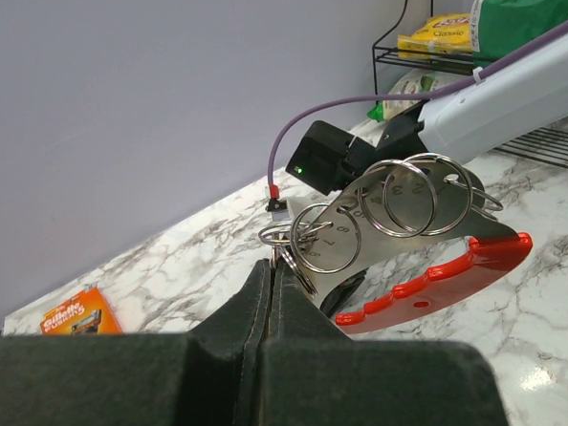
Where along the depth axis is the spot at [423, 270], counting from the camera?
Approximately 524 mm.
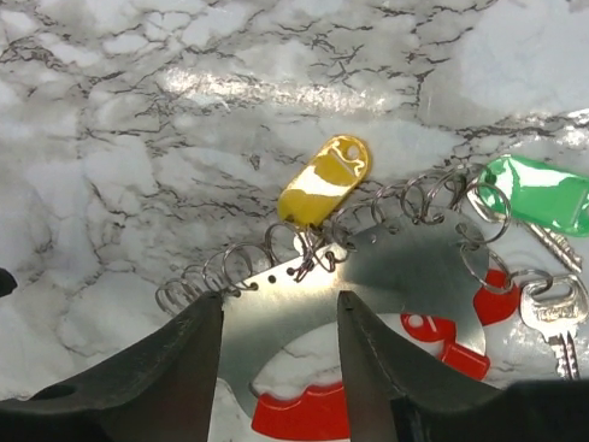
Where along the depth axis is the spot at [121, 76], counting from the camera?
Approximately 232 mm.
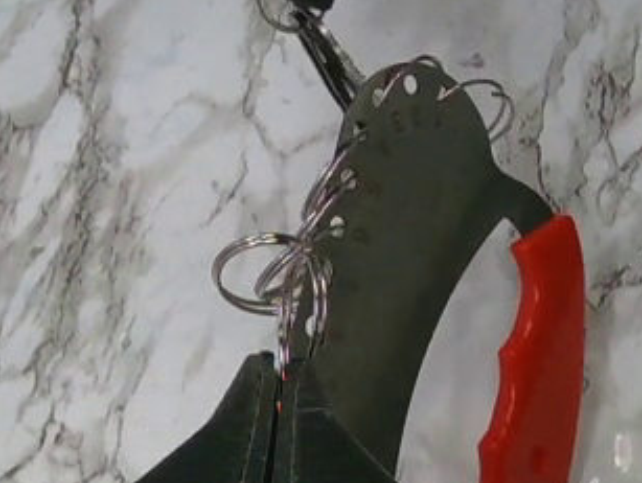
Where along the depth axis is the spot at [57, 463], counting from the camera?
Approximately 267 mm.
